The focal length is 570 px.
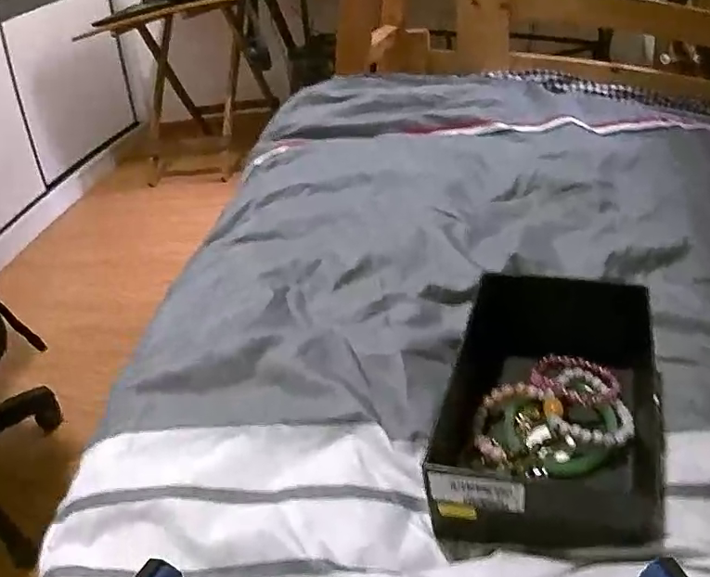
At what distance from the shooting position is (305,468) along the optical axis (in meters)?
0.32

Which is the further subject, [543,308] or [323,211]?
[323,211]

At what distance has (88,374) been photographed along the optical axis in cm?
130.3

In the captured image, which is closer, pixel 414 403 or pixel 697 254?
pixel 414 403

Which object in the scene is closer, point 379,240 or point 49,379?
point 379,240

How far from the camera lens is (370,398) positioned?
0.36m

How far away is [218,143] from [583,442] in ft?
7.42

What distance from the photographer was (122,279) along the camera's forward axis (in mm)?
1637

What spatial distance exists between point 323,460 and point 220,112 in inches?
94.33

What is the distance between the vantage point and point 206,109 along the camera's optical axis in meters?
2.48

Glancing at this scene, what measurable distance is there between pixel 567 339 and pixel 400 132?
1.383 feet

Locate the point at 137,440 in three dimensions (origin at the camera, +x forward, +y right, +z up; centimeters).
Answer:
(34.9, -14.5, -9.3)

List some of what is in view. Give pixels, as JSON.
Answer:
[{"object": "black open box", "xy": [645, 489]}]

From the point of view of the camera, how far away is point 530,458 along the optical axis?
0.32 m

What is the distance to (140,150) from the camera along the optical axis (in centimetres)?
258.9

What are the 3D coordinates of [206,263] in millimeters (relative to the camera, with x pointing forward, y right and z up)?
(517, -136, 26)

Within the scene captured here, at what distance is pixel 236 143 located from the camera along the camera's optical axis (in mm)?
2273

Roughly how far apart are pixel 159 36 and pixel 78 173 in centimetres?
66.3
